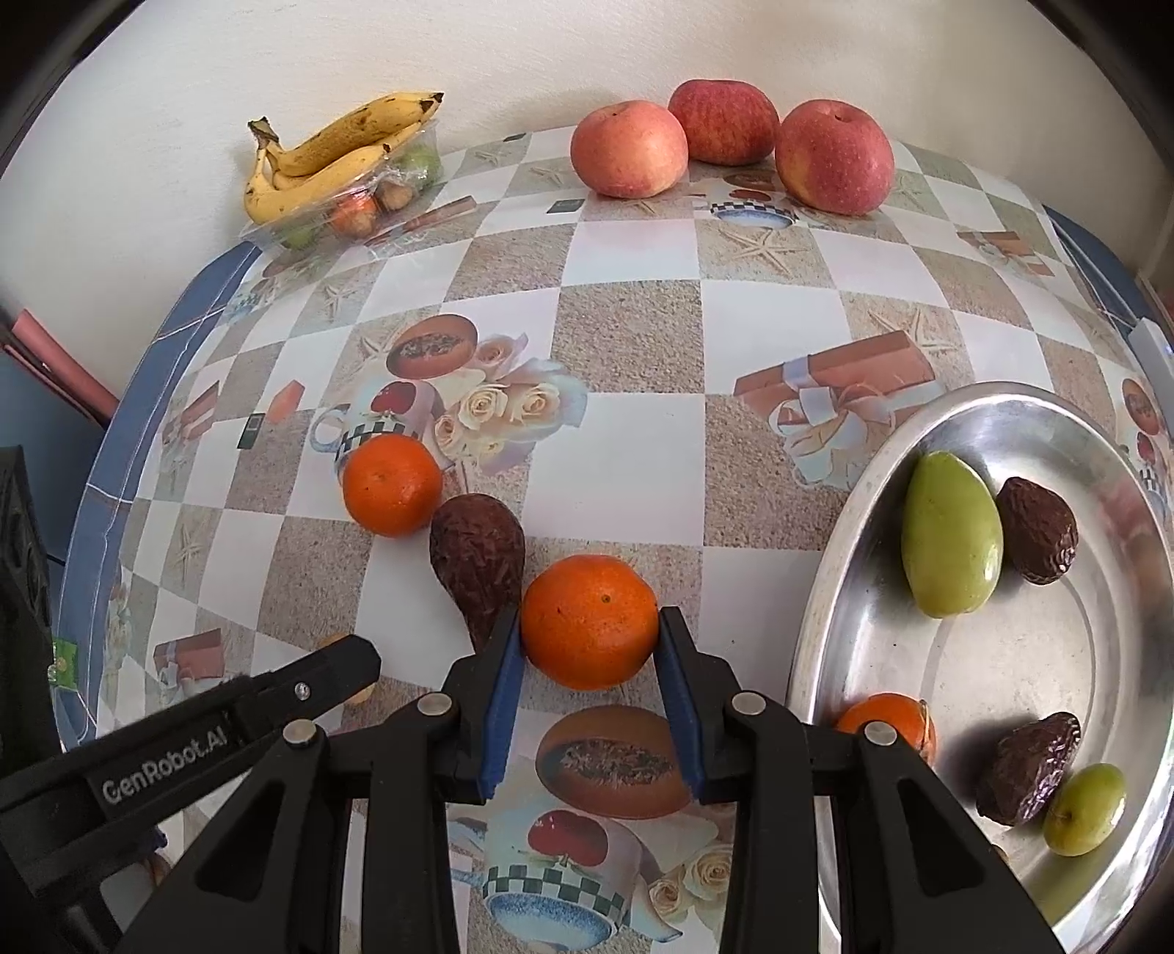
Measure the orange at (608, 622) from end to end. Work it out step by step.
Physical size: about 3.5 cm
Opposite edges: (520, 622), (658, 622)
Size in the image = 658 - 520 = 138 px
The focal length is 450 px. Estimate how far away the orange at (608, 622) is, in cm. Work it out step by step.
Distance from the camera = focal length * physical size / size in the image = 450 * 3.5 / 138 = 11.4 cm
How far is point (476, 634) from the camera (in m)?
0.132
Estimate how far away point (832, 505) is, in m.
0.143
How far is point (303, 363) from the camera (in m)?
0.230
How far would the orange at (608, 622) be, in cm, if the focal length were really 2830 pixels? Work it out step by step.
Distance from the camera = focal length * physical size / size in the image = 2830 * 3.5 / 138 = 71.8 cm
